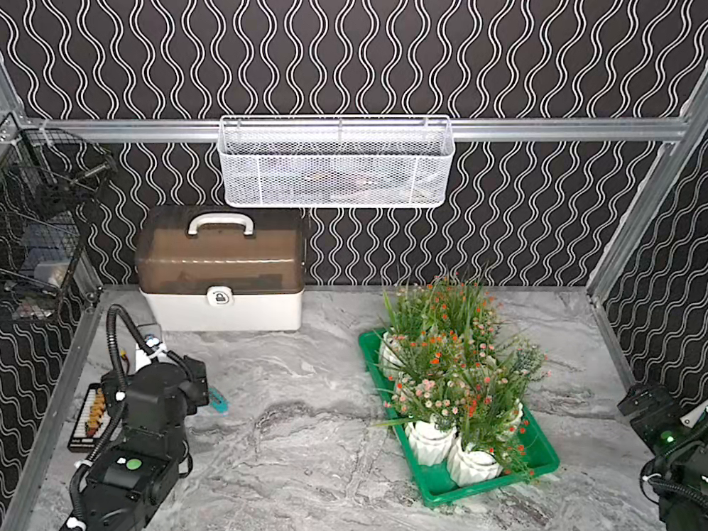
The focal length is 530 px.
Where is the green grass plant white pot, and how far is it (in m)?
(411, 318), 1.005 m
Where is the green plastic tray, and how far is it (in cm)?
(535, 448), 90.4 cm
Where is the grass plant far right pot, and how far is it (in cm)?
(486, 441), 88.2 cm
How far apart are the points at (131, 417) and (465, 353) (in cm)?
62.1
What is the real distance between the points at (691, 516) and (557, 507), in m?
0.37
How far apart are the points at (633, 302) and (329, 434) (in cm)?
71.7
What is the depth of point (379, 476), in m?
0.94
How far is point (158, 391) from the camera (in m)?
0.59
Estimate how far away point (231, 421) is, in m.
1.00
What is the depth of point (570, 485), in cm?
93.0
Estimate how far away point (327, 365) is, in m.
1.09
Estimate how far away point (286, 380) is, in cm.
107.1
